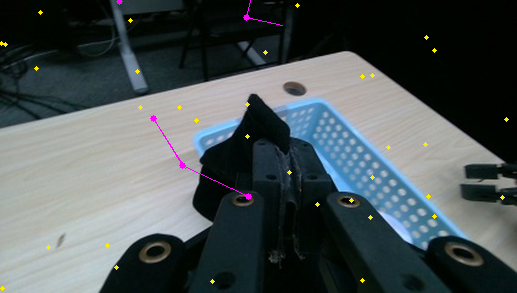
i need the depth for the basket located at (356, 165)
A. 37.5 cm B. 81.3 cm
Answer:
A
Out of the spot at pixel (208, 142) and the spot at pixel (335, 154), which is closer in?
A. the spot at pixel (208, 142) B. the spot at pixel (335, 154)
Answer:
A
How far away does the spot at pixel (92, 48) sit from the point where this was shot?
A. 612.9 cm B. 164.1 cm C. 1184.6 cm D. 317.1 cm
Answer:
B
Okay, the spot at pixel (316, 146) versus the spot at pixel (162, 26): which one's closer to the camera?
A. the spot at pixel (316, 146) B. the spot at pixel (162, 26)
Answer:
A
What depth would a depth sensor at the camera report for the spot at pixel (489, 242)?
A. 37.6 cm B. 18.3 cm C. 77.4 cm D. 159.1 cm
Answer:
A
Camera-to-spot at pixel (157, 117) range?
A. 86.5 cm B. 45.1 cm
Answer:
B
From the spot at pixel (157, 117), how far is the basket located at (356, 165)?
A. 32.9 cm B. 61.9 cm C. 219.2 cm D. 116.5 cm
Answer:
A
